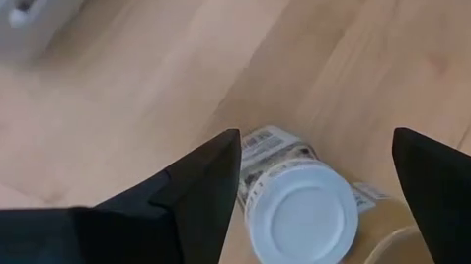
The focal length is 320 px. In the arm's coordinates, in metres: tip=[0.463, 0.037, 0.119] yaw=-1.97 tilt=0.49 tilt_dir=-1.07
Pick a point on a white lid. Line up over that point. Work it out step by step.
White lid: at (302, 211)
Where the gripper would land: (246, 122)
Gap right in the image ~ 0.001 m
Gap up in the image ~ -0.026 m
Image right, in the arm's axes = (cos(yaw), sin(yaw)) = (cos(-1.97), sin(-1.97)) = (-0.389, -0.921)
Image up, in the arm's axes = (-sin(yaw), cos(yaw)) = (0.921, -0.389)
Move = gap right * image right + gap up * image up = 0.001 * (-0.389, -0.921) + (-0.026) * (0.921, -0.389) = (-0.024, 0.009) m
New position = tip + move = (0.463, 0.037) + (-0.024, 0.009) = (0.439, 0.046) m
Length of the move = sqrt((-0.024)**2 + 0.009**2) = 0.026 m
Already lined up (within 0.02 m)? 0.026 >= 0.02, so no
